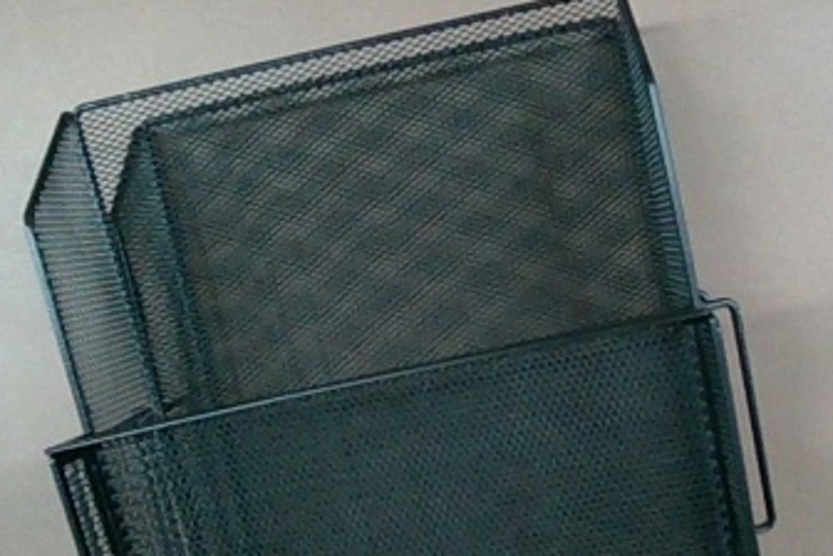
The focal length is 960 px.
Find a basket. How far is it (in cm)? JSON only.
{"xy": [402, 482], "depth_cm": 50.0}
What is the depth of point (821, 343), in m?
0.488
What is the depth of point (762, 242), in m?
0.482
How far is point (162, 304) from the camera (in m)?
0.464
